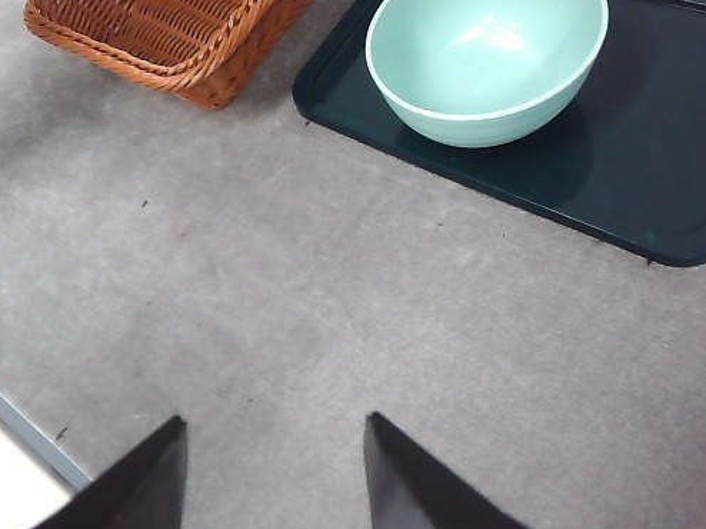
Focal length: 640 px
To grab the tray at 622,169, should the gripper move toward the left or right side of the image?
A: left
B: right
B
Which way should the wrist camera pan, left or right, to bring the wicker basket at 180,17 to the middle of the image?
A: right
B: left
B
